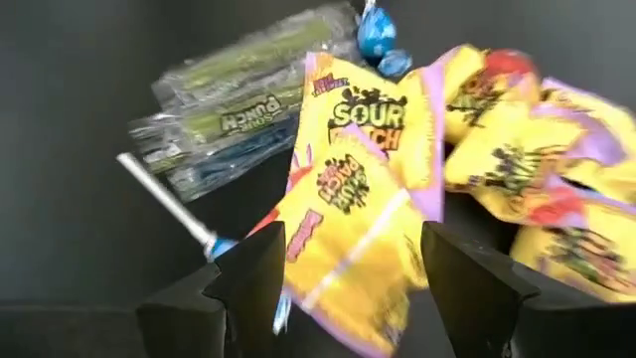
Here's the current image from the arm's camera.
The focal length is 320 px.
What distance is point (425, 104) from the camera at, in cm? 16.0 cm.
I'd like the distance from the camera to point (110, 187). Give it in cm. 14.2 cm.
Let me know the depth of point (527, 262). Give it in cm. 14.8 cm.
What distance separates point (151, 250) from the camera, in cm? 13.7 cm.
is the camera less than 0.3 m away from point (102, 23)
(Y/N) Y.
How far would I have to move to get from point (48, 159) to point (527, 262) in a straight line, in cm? 22.2 cm.
